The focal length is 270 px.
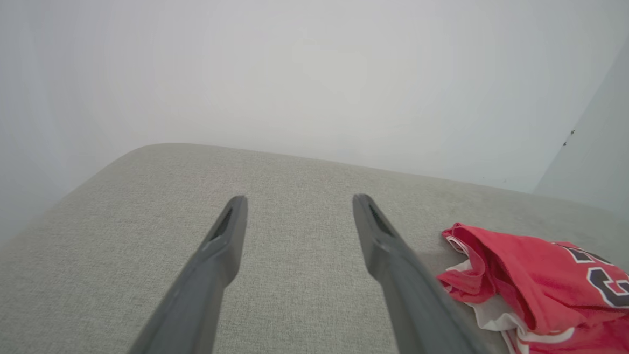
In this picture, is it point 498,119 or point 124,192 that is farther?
point 498,119

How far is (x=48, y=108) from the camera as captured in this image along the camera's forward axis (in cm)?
57.3

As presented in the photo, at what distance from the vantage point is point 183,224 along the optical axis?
30.2 cm

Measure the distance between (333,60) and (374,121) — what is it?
185 millimetres

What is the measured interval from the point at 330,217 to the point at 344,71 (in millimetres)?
391

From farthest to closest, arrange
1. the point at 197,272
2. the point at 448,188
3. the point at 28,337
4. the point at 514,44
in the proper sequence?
the point at 514,44 > the point at 448,188 > the point at 28,337 > the point at 197,272

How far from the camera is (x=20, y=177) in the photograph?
1.876ft

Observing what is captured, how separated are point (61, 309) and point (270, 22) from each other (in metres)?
0.548

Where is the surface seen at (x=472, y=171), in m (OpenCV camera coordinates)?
(0.451, -0.016, 0.764)

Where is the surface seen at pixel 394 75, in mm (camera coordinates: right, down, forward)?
(186, -235, 606)

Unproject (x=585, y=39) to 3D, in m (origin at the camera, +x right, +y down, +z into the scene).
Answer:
(0.639, -0.322, 0.591)

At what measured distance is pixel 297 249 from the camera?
291 mm

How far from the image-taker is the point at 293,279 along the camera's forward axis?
26.0cm

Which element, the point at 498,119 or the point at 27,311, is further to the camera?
the point at 498,119

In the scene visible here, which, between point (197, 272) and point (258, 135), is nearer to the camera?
point (197, 272)

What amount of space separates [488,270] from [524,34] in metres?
0.606

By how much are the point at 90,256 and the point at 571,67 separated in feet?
3.274

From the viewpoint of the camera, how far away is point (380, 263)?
0.252 ft

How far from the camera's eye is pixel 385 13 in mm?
531

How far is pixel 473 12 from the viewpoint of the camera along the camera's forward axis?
0.543m

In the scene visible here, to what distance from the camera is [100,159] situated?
25.88 inches

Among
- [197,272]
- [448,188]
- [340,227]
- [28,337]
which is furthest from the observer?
[448,188]
